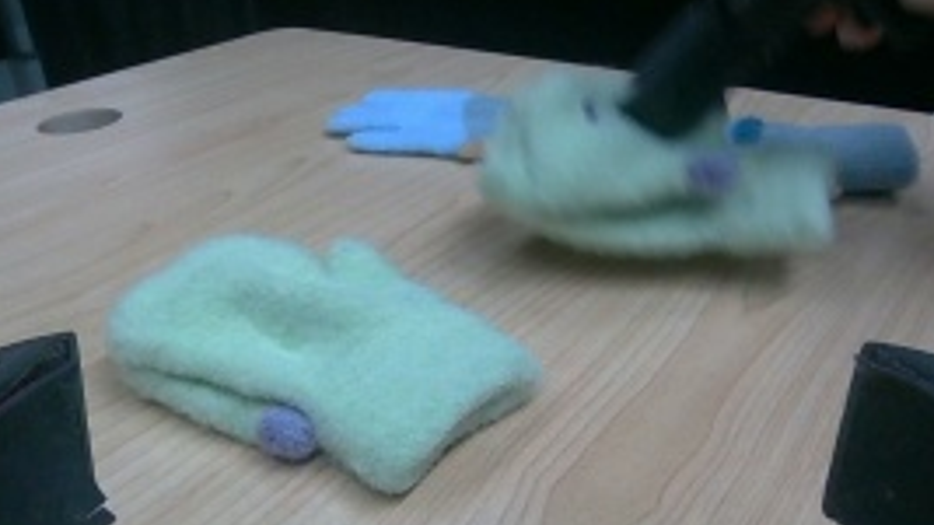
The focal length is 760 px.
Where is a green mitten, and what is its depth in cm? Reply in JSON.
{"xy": [281, 341], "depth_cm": 21.0}
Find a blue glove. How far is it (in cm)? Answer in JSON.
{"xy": [407, 120], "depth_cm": 39.3}
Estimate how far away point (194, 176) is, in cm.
36.8
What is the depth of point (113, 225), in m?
0.325
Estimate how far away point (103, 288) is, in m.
0.277
